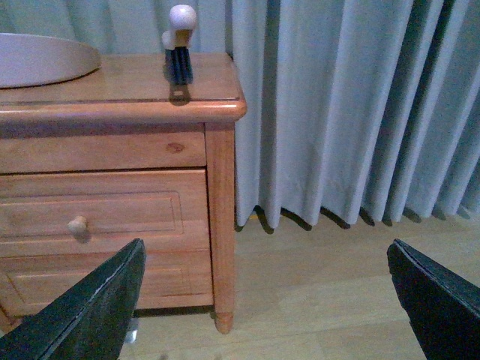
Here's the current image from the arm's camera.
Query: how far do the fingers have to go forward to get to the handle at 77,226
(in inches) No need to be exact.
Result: ~10 in
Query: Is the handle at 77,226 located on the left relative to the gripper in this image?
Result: yep
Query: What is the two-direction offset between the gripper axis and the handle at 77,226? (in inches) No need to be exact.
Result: 9 in to the left, 8 in down
